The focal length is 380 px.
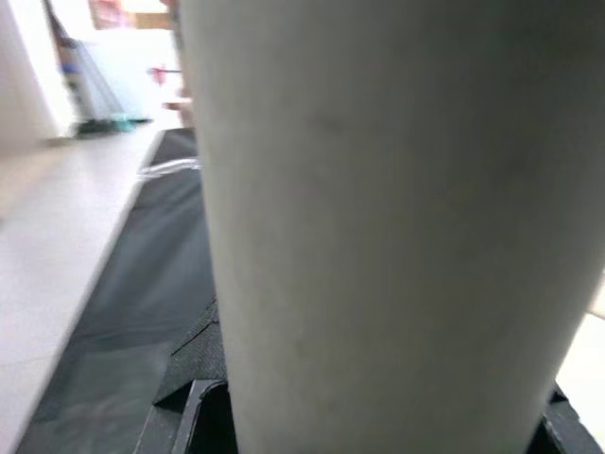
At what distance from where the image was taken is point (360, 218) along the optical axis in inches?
1.73

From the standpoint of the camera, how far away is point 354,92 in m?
0.040

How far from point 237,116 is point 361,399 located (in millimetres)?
42

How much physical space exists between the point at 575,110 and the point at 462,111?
0.012 m

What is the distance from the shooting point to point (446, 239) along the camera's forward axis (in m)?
0.044

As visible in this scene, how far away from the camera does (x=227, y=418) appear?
6.3cm

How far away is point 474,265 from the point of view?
4.5 cm

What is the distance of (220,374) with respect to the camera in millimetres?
63

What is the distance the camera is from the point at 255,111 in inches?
1.73

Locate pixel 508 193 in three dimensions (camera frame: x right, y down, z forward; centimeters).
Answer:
(2.3, -0.3, 4.2)

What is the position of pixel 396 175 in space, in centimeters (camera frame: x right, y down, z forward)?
(1.0, -0.5, 4.2)

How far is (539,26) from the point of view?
37mm

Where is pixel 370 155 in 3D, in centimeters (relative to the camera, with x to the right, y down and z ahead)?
(0.8, -0.7, 4.1)

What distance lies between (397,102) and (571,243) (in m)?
0.028

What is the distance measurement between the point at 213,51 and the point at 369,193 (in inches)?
0.97

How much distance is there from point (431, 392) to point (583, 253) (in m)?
0.027

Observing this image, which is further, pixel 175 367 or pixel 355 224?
pixel 175 367

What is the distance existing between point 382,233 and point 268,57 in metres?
0.023

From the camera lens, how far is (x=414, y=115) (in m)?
0.039
